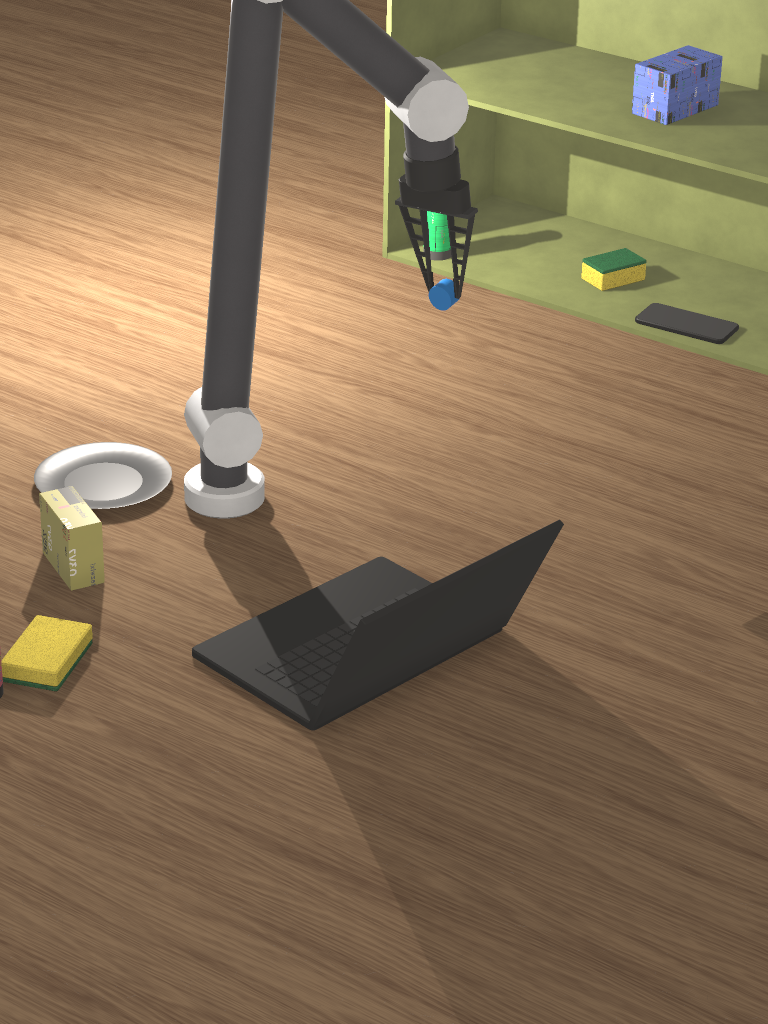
The camera is separated from the box seen at (x=72, y=538) by 3.0m.
The camera is separated from the plate seen at (x=105, y=473) by 3.3m.
The camera is separated from the spot at pixel (x=502, y=904) by 2.5m.
The camera is separated from the sponge seen at (x=46, y=653) by 2.8m.
The camera is separated from the laptop seen at (x=383, y=643) by 2.7m.
The camera is separated from the spot at pixel (x=372, y=33) by 2.9m.
Between the spot at pixel (x=388, y=335) and the spot at pixel (x=330, y=596), the lens is nearest to the spot at pixel (x=330, y=596).
The camera is separated from the spot at pixel (x=332, y=29) by 2.9m.
